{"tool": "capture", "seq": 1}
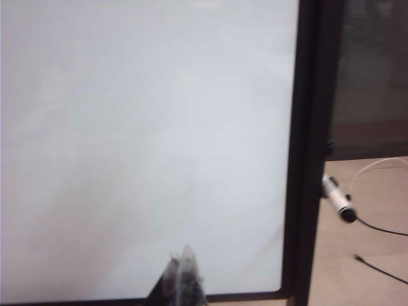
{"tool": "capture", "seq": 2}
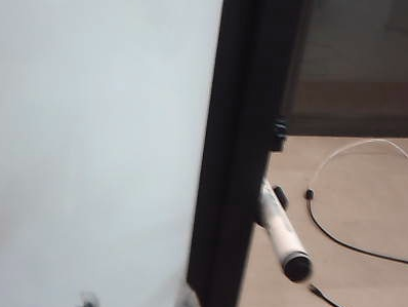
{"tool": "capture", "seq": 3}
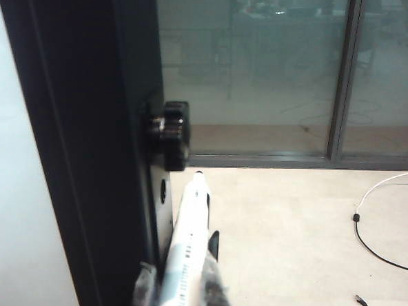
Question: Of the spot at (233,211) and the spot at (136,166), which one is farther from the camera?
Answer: the spot at (233,211)

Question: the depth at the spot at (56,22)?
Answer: 7.0 cm

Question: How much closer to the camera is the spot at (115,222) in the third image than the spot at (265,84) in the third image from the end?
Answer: 19.2 cm

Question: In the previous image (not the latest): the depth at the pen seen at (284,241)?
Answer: 25.8 cm

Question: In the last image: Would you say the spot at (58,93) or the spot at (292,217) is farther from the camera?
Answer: the spot at (292,217)

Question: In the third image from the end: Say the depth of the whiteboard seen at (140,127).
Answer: 30.8 cm

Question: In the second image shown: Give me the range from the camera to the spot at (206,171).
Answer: 27.7 cm

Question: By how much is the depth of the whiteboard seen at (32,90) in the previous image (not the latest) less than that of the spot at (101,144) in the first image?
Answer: 7.8 cm

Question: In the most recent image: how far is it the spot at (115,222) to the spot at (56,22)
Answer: 5.6 cm

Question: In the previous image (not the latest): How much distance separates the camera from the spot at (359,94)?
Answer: 218.3 cm

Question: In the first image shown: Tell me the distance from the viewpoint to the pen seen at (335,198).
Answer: 30.2 cm

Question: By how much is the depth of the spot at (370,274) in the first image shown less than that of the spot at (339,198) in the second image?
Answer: 62.2 cm

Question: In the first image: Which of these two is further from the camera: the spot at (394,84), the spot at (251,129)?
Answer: the spot at (394,84)

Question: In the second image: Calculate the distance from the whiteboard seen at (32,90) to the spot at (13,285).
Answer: 14.0 cm

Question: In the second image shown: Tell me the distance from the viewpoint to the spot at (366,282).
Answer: 145.6 cm

